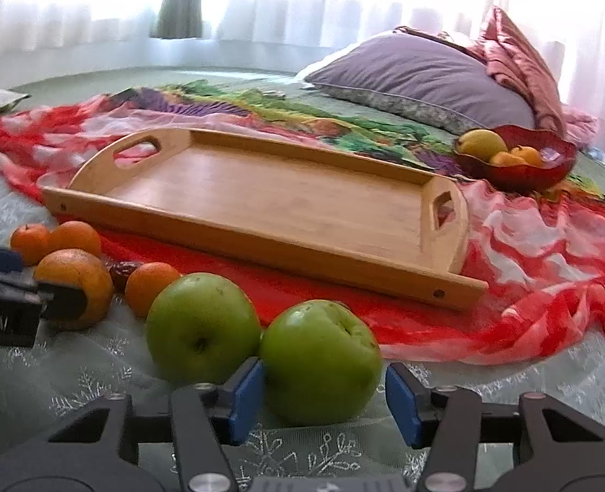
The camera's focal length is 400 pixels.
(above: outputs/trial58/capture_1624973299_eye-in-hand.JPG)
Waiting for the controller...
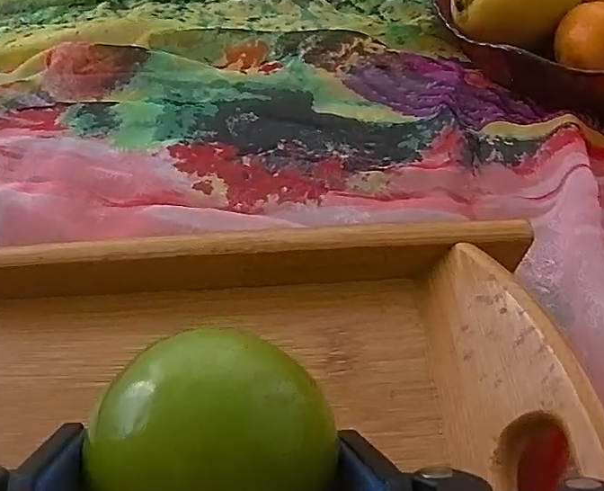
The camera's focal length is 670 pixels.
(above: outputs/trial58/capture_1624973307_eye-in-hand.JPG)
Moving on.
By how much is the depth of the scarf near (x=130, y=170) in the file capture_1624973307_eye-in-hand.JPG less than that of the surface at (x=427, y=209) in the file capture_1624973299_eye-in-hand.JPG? 87 millimeters
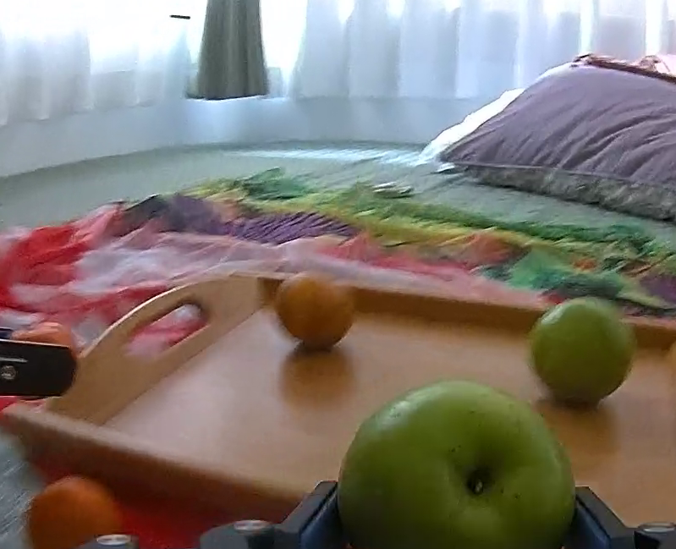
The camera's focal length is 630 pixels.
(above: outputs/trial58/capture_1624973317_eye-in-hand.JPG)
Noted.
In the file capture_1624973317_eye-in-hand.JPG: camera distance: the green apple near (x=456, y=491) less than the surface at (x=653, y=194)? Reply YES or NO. YES
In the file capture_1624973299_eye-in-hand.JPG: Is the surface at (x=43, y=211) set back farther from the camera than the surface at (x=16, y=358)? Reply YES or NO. YES
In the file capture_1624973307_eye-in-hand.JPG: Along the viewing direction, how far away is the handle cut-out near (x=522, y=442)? 166 millimeters
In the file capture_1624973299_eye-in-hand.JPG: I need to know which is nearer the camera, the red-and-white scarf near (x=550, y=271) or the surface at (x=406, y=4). The red-and-white scarf near (x=550, y=271)
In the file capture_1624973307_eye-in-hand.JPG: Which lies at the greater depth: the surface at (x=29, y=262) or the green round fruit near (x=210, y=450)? The surface at (x=29, y=262)
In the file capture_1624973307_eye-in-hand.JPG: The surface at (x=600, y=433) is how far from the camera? 144 millimeters
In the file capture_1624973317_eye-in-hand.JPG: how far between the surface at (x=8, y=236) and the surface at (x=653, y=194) 883 millimeters
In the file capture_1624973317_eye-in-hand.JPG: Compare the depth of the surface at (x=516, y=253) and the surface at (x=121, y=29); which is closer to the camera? The surface at (x=516, y=253)
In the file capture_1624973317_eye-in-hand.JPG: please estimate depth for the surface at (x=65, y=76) 1403 millimeters
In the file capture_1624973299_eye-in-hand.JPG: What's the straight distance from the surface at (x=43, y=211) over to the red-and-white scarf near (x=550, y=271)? 475 millimeters
